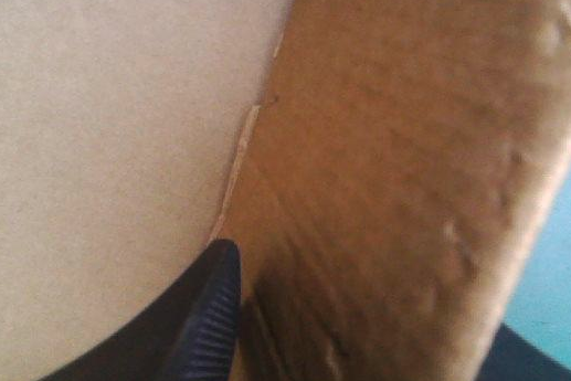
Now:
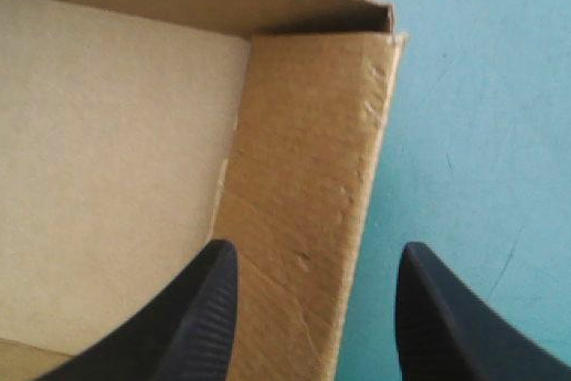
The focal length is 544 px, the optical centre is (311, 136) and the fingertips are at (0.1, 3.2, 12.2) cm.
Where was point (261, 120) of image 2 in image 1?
[312, 42]
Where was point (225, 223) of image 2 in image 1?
[238, 214]
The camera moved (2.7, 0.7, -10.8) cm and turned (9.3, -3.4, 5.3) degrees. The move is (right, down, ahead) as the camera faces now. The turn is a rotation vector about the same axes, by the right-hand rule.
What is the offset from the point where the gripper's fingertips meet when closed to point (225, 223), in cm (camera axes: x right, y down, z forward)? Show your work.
Match in image 1: (238, 214)
Lens distortion: small
Without the rotation = (238, 214) rotated by (-9.3, 3.4, -5.3) degrees = (280, 311)
Parallax in y = 311 - 223 = 88 px
Pixels from centre = 311 - 136 = 175 px
Depth = (focal length · move down - pixels from centre · move ahead) / parallax = (544 · 0.7 - 175 · (-10.8)) / 88 = (380.8 - (-1890)) / 88 = 2270.8 / 88 = 25.8 cm
Right of the camera = (x - centre x) · depth / focal length = (225 - 311) · 25.8 / 544 = -4.1 cm
Down from the camera = (y - centre y) · depth / focal length = (223 - 136) · 25.8 / 544 = 4.1 cm
From the fingertips = (right, down, depth) - fingertips = (-4.1, 4.1, 25.8) - (0.1, 3.2, 12.2) = (-4.2, 0.9, 13.6) cm
Between the fingers? no
